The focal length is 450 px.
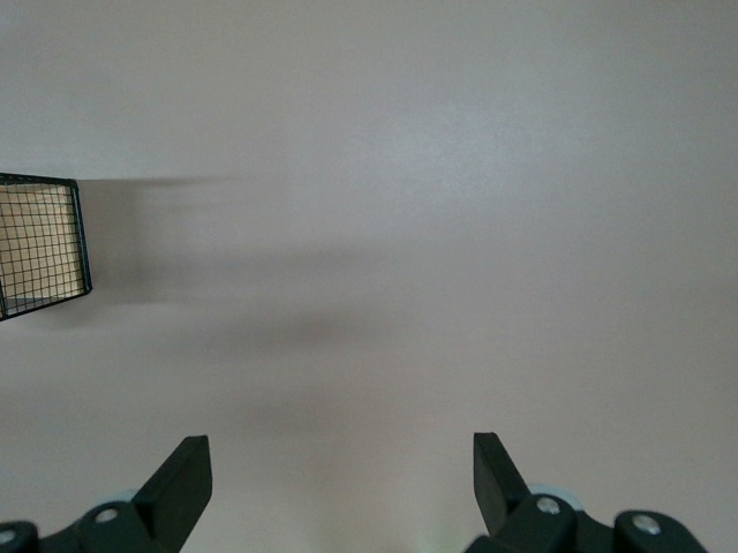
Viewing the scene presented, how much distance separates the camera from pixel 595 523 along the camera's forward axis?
10.5 cm

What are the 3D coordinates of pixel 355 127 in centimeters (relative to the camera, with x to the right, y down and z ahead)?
(-2.1, -19.8, 58.5)

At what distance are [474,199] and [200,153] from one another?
37.3cm

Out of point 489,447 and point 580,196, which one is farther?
point 580,196

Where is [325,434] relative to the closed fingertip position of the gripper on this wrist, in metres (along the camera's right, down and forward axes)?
(-0.058, 0.174, 0.500)

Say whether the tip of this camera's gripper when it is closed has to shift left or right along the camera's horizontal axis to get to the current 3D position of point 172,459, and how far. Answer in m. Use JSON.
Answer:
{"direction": "left", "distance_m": 0.048}

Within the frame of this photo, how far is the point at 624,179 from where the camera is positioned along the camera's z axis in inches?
22.95

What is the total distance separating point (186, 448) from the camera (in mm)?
138

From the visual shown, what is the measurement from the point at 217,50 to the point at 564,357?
627mm

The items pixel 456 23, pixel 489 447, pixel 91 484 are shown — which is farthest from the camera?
pixel 91 484

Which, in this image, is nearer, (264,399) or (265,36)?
(265,36)

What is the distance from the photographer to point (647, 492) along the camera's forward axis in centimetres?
66.1

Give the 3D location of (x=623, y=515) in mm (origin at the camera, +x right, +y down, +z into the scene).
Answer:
(56, 53, 99)

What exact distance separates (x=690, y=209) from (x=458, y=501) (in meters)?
0.529

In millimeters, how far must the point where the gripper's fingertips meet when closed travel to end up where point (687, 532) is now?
105

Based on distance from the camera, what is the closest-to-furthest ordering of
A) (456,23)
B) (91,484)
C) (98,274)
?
(456,23) < (98,274) < (91,484)

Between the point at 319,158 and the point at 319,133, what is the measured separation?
3.3 cm

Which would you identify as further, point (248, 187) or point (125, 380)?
point (125, 380)

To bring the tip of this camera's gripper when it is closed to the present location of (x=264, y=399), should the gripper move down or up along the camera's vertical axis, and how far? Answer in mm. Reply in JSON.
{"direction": "down", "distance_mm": 119}

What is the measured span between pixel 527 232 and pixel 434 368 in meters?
0.229

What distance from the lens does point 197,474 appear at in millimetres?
140

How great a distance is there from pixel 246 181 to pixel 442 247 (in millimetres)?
280

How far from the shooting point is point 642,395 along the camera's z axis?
2.083 feet

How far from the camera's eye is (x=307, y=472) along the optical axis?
2.216 ft

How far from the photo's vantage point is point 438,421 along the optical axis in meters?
0.653

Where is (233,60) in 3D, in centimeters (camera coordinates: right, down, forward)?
(-18.0, -28.3, 57.5)

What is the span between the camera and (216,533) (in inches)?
27.53
